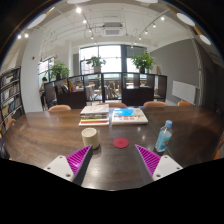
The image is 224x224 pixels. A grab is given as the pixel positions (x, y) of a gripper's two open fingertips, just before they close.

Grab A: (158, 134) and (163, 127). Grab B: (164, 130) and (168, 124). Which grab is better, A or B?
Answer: B

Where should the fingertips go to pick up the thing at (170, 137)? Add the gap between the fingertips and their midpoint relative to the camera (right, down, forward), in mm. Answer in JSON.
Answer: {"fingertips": [[161, 127], [173, 128]], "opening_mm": 69, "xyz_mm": [257, 74, 341]}

